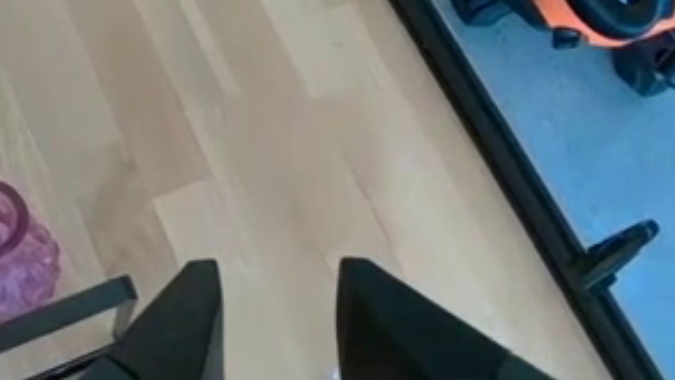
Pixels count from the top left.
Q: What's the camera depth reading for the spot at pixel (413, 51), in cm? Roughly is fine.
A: 59
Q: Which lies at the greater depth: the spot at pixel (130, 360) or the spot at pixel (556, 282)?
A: spot at pixel (556, 282)
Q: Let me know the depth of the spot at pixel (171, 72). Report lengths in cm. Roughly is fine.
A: 53
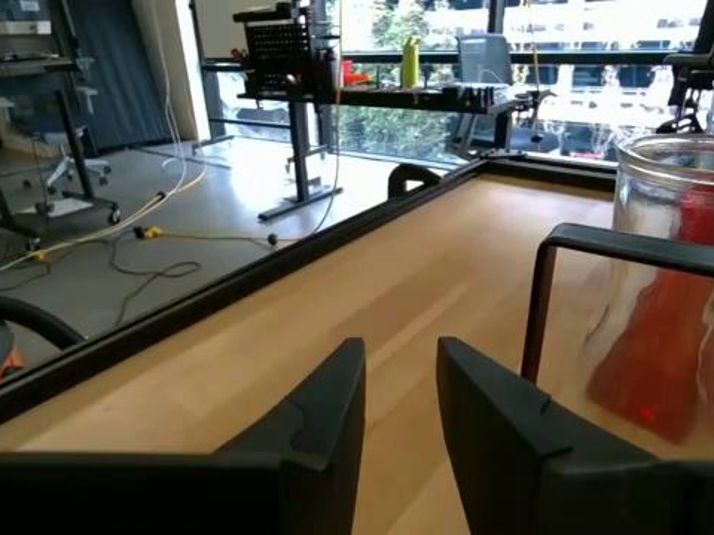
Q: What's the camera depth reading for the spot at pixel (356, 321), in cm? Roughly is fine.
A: 40
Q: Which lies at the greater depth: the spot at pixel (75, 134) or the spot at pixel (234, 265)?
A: spot at pixel (75, 134)
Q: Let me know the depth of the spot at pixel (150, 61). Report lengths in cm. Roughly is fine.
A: 431
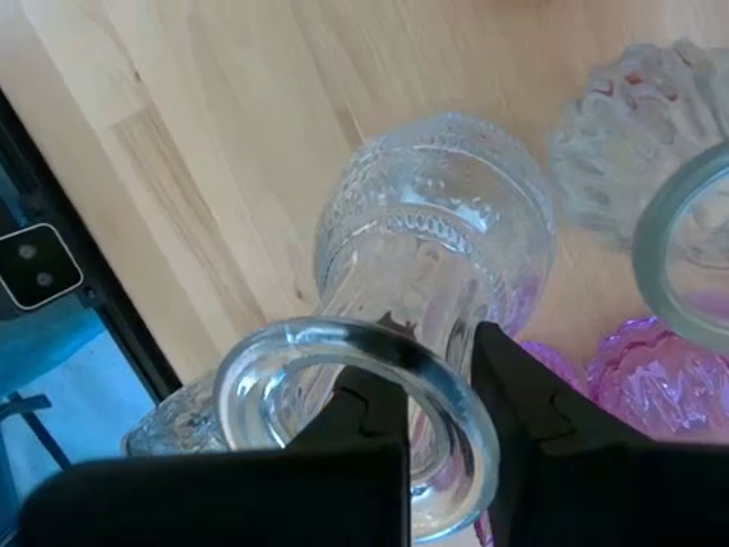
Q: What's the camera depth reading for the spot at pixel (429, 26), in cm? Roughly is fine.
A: 17
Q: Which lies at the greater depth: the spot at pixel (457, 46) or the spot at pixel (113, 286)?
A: spot at pixel (113, 286)
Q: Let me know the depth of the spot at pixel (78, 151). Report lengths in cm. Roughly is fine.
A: 30
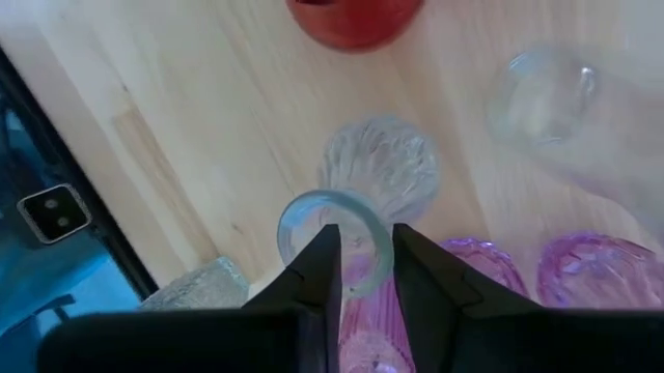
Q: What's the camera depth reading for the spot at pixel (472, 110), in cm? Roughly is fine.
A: 19
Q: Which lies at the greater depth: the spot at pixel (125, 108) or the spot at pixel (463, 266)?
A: spot at pixel (125, 108)
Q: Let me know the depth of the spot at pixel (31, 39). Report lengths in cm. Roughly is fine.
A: 27
